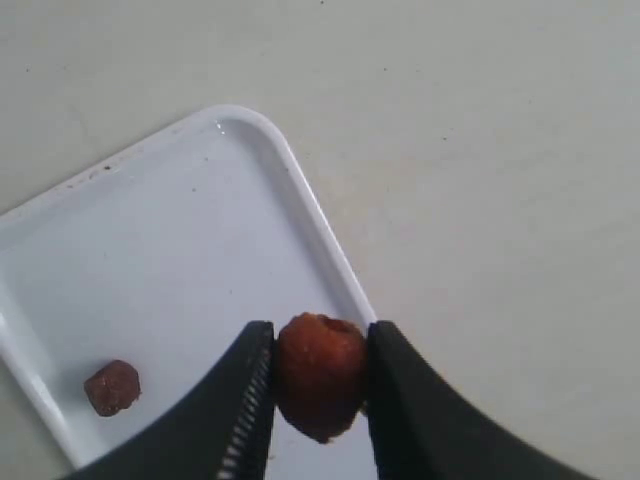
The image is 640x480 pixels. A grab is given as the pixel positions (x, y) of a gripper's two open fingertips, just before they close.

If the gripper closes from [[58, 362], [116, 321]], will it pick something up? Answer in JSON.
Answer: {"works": false, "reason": "misses"}

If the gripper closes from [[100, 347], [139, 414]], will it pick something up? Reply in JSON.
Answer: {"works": true}

